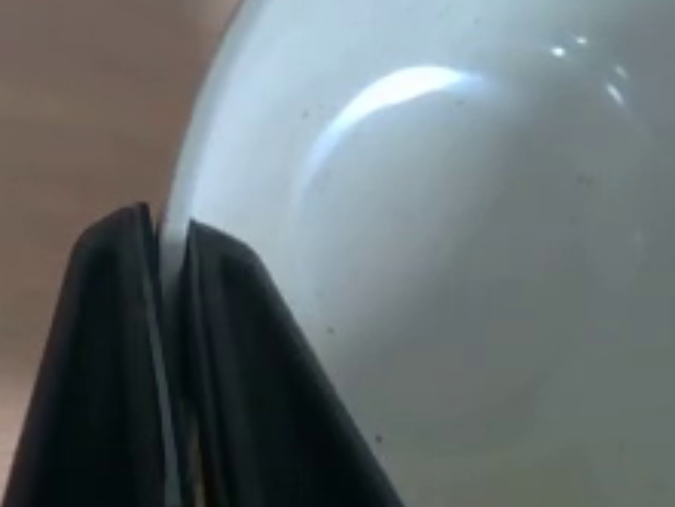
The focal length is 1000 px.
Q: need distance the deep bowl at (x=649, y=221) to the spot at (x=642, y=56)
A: Roughly 29 mm in a straight line.
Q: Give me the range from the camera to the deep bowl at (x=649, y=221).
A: Approximately 190 mm.
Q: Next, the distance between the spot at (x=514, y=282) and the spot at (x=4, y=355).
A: Estimated: 92 mm.
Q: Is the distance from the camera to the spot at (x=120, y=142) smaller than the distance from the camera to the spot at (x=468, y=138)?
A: no
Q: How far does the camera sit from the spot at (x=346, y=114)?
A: About 167 mm.
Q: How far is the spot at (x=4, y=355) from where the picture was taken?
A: The depth is 175 mm.
